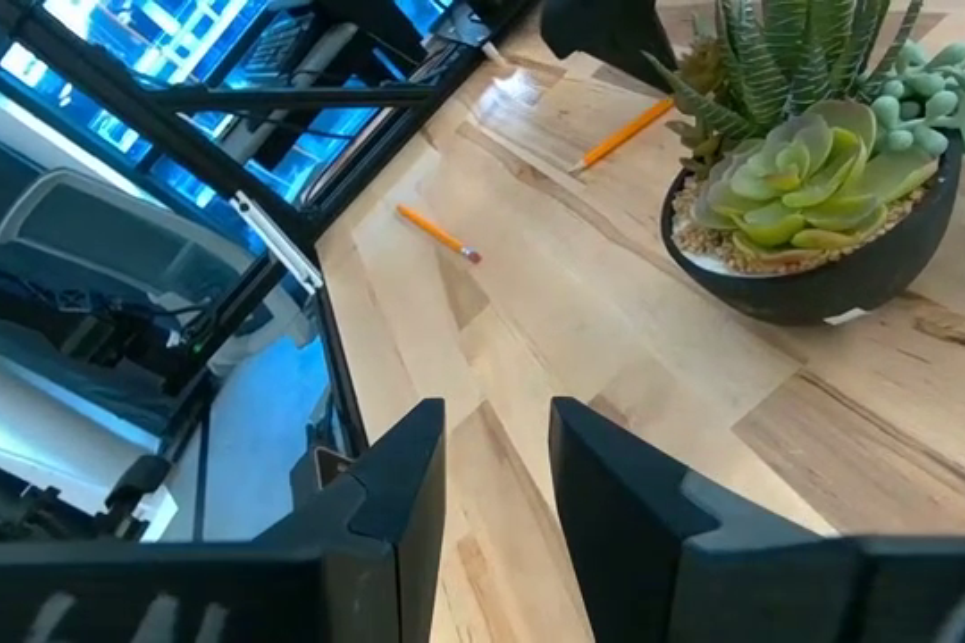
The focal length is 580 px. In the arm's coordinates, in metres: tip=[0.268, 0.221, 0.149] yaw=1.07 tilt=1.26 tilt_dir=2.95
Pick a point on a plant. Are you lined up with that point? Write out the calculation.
Plant: pixel (801, 193)
Going straight down, the gripper lands at: (807, 623)
Error right in the picture ≈ 0.068 m
Error up in the picture ≈ 0.103 m
Picture right, in the arm's axes = (cos(yaw), sin(yaw)) = (cos(1.07), sin(1.07)) = (0.480, 0.877)
Picture up, in the arm's axes = (-sin(yaw), cos(yaw)) = (-0.877, 0.480)
Move = error right * picture right + error up * picture up = 0.068 * (0.480, 0.877) + 0.103 * (-0.877, 0.480) = (-0.058, 0.109) m
Goal = tip + move = (0.268, 0.221) + (-0.058, 0.109) = (0.210, 0.330) m
Distance to move = sqrt((-0.058)^2 + 0.109^2) = 0.123 m
Lined up (within 0.02 m)? 0.123 >= 0.02, so no
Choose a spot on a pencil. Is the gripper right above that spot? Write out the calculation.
Pencil: pixel (610, 145)
Going straight down, the gripper lands at: (807, 623)
Error right in the picture ≈ -0.003 m
Error up in the picture ≈ 0.316 m
Picture right, in the arm's axes = (cos(yaw), sin(yaw)) = (cos(1.07), sin(1.07)) = (0.480, 0.877)
Picture up, in the arm's axes = (-sin(yaw), cos(yaw)) = (-0.877, 0.480)
Move = error right * picture right + error up * picture up = -0.003 * (0.480, 0.877) + 0.316 * (-0.877, 0.480) = (-0.279, 0.149) m
Goal = tip + move = (0.268, 0.221) + (-0.279, 0.149) = (-0.011, 0.370) m
Distance to move = sqrt((-0.279)^2 + 0.149^2) = 0.316 m
Lined up (within 0.02 m)? 0.316 >= 0.02, so no
